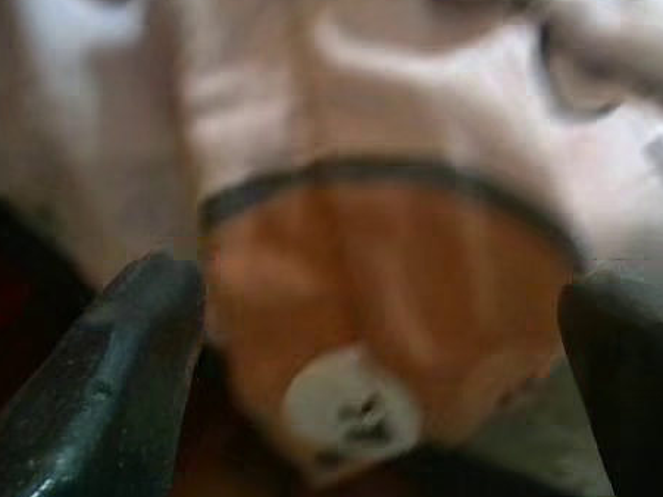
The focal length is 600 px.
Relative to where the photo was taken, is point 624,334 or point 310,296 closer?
point 624,334

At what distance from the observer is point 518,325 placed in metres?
0.179

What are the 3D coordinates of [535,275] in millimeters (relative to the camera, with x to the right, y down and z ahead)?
(60, 8, 175)

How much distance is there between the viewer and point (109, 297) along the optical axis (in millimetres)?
81

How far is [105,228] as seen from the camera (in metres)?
0.237

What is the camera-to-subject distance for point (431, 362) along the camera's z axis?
0.610ft

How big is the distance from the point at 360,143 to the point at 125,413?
0.449 feet

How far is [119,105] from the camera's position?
0.217 metres

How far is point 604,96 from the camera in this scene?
7.51 inches

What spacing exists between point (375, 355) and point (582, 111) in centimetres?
10.3

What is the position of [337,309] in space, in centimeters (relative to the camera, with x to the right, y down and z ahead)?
(0.2, 2.0, 19.1)

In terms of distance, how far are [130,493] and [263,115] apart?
0.491 ft

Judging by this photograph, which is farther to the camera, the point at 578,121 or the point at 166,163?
the point at 166,163

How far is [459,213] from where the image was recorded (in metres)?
0.177

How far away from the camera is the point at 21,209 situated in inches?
11.29

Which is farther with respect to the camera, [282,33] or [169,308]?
[282,33]

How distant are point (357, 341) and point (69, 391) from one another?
134 millimetres

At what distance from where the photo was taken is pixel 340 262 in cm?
19.0

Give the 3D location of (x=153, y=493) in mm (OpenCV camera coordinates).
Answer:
(-23, 31, 75)

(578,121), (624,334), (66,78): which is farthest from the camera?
(66,78)

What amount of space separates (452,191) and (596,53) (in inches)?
2.76

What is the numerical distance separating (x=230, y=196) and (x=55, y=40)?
0.299 feet

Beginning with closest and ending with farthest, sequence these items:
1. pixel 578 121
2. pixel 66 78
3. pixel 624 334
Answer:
pixel 624 334
pixel 578 121
pixel 66 78
